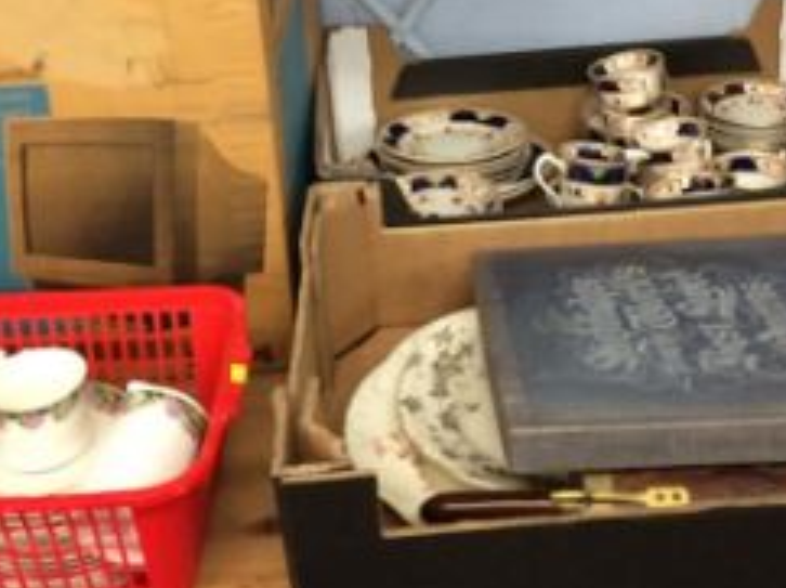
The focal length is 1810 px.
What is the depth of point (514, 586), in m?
1.074
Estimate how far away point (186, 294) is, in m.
1.258
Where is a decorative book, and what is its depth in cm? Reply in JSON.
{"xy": [706, 358], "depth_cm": 116.4}
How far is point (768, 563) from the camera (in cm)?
107.9
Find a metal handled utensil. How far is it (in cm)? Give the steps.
Position in the image: (547, 501)
Edge pixels: (423, 508), (690, 495)
Size in pixels = sqrt((690 - 423)**2 + (508 - 495)**2) = 267 px
Real size ~ 16.0 cm
Distance = focal length * real size / size in pixels = 1810 * 16.0 / 267 = 108.5 cm
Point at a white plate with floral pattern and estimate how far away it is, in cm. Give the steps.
Position in the image: (453, 401)
Edge pixels: (430, 323), (475, 485)
Size in pixels = sqrt((475 - 430)**2 + (485 - 323)**2) = 168 px
Real size ~ 11.4 cm
Distance = focal length * real size / size in pixels = 1810 * 11.4 / 168 = 122.8 cm
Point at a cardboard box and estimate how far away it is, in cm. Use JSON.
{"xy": [748, 531], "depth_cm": 106.9}
